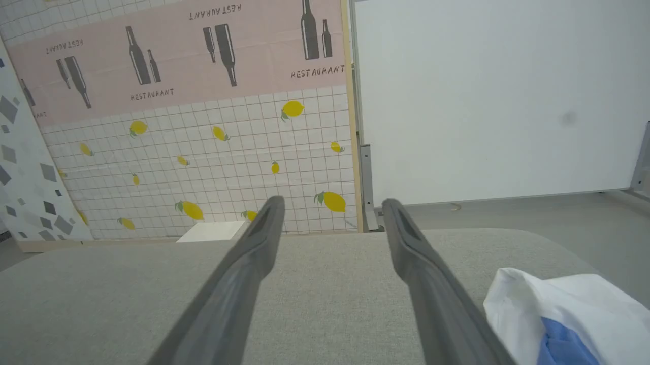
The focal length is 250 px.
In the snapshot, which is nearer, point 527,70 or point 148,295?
point 148,295

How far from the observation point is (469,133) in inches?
39.16

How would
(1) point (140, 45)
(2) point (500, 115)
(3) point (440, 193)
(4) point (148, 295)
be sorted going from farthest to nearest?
(3) point (440, 193) → (2) point (500, 115) → (1) point (140, 45) → (4) point (148, 295)

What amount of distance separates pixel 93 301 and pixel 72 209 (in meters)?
1.127

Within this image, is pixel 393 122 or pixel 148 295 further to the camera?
pixel 393 122

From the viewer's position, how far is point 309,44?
2.548 ft

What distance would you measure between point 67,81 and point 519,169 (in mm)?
1813

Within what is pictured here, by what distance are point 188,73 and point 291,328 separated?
2.914ft

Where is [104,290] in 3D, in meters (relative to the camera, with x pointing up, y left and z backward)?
(-0.173, 0.347, -0.379)

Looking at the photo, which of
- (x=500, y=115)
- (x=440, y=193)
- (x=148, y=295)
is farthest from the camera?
(x=440, y=193)

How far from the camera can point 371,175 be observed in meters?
1.070

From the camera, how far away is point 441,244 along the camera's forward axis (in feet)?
1.311

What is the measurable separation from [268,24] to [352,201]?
0.654 metres

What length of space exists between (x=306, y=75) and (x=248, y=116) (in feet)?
0.821

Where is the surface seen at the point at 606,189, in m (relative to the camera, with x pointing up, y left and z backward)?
(-0.036, -1.201, -1.016)

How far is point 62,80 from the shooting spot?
892 millimetres

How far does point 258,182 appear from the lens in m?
0.962

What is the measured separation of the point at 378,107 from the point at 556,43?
2.174 feet

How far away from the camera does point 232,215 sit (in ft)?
3.378

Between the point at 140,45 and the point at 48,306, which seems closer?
the point at 48,306

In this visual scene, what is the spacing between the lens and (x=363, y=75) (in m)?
0.958

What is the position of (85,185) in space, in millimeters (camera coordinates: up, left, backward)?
(-21, 1050, -1058)

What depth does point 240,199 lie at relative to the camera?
3.275 ft
